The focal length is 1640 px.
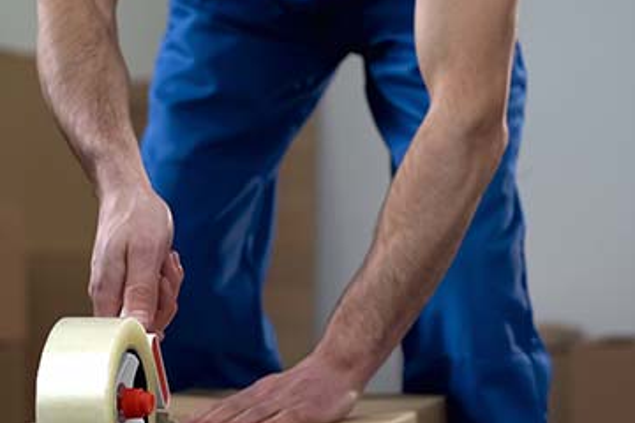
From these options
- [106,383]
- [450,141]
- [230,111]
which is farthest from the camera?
[230,111]

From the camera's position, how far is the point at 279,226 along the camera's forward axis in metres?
4.12

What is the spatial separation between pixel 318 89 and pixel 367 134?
2582 millimetres

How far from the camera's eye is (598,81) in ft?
13.8

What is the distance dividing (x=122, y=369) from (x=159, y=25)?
322 centimetres

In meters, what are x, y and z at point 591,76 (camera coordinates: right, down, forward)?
(0.70, -0.34, 4.22)

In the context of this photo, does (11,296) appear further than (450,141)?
Yes

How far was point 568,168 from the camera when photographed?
13.9ft

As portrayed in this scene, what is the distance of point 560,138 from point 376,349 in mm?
2918

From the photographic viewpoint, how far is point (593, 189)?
4.24 m

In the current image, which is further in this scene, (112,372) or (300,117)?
(300,117)

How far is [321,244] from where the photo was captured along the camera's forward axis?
4365mm

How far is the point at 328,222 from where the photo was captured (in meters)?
4.36

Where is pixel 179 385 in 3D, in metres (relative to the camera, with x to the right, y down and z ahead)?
(-0.14, 0.17, 1.65)

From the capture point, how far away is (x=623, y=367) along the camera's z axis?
376 cm

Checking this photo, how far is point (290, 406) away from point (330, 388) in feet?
0.22

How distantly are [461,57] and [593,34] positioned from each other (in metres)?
2.85

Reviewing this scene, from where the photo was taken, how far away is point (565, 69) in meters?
4.22

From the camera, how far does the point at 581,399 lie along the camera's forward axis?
3.77 m

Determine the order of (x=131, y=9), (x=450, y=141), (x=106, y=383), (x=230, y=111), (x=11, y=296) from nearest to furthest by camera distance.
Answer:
(x=106, y=383) → (x=450, y=141) → (x=230, y=111) → (x=11, y=296) → (x=131, y=9)

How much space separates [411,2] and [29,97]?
202 centimetres

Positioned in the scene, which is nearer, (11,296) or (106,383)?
(106,383)

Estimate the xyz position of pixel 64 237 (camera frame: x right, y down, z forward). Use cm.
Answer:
(-56, 6, 359)
